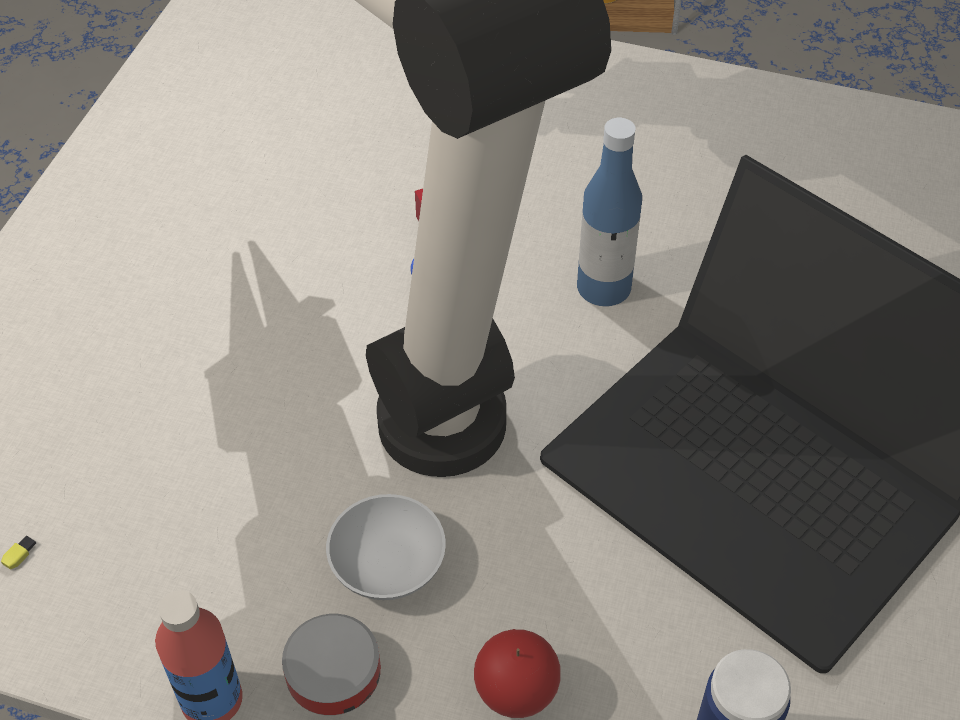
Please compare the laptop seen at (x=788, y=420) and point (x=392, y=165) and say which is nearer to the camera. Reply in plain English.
Should be the laptop seen at (x=788, y=420).

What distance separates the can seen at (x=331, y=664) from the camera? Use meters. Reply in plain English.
Depth: 1.20 meters.

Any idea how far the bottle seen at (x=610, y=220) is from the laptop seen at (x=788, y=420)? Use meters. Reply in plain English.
Roughly 0.27 meters.

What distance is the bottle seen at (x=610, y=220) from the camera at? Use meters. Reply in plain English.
1.39 meters from the camera.

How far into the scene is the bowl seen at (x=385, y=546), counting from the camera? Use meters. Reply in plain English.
The camera is 1.31 meters from the bowl seen at (x=385, y=546).

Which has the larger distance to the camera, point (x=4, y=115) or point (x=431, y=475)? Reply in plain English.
Point (x=4, y=115) is further.

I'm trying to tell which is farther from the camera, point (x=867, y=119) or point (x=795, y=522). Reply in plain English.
Point (x=867, y=119) is further.

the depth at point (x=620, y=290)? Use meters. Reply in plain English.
About 1.48 meters.

